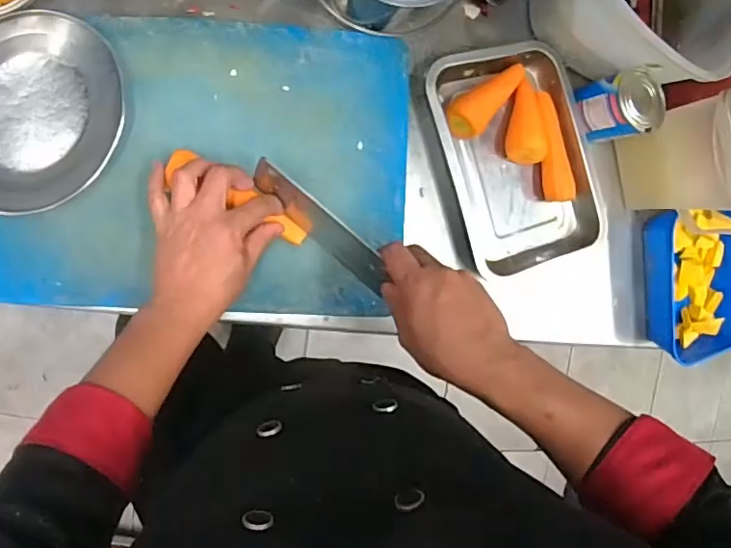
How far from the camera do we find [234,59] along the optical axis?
56.7 centimetres

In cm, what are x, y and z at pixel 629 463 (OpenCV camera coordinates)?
(19.9, 13.7, 39.4)

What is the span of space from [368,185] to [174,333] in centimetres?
26.0

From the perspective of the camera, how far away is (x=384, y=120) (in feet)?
2.014

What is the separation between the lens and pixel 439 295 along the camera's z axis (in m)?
0.467

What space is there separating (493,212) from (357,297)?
7.57 inches

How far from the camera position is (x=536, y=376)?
43.6cm

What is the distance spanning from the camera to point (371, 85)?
606 millimetres

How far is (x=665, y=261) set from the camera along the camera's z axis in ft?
2.222

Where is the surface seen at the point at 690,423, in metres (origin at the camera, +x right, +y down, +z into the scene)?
(1.255, 0.552, 1.965)

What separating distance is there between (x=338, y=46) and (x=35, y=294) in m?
0.404

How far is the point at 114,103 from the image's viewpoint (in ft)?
1.671

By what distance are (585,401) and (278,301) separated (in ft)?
1.043

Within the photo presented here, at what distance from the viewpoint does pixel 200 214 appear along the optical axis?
1.613 ft

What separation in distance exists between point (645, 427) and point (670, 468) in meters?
0.042

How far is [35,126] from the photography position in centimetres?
51.1

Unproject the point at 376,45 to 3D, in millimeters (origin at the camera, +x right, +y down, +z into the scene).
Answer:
(17, -245, 608)

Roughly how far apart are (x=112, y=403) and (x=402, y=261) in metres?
0.256
